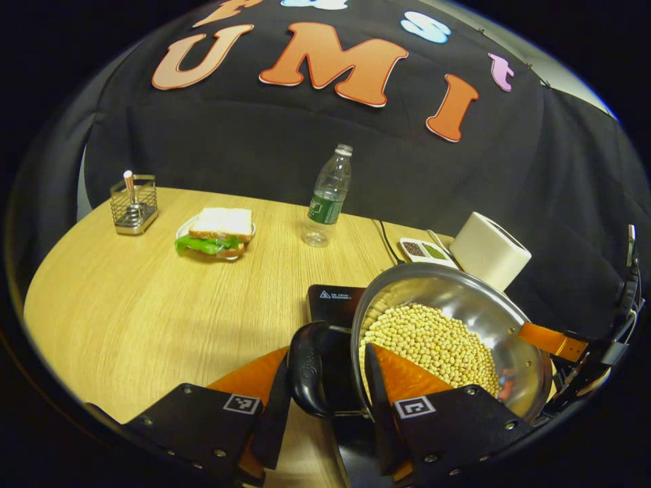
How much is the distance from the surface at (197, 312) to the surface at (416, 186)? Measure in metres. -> 0.678 metres
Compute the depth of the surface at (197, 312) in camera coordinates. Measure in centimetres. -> Maybe 23.8 centimetres.
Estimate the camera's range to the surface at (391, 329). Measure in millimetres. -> Looks like 203 millimetres.
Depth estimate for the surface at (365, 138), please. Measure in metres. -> Somewhere near 0.538 metres.
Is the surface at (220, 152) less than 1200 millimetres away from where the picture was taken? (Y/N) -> Y
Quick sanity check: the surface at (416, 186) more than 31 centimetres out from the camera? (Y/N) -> Y
